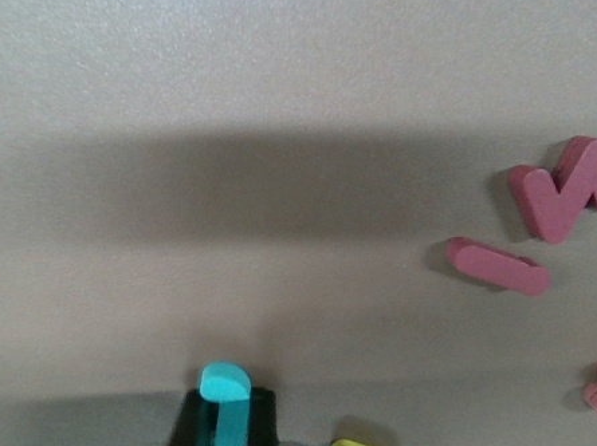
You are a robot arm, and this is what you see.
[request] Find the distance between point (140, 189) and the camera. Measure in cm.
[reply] approx. 13.8 cm
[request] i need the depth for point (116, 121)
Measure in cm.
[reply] approx. 13.3 cm
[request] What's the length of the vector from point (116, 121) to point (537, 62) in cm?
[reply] approx. 11.2 cm
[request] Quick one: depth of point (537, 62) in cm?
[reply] approx. 14.1 cm
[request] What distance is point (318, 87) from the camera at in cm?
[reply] approx. 13.6 cm
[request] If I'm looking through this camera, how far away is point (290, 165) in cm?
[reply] approx. 14.1 cm
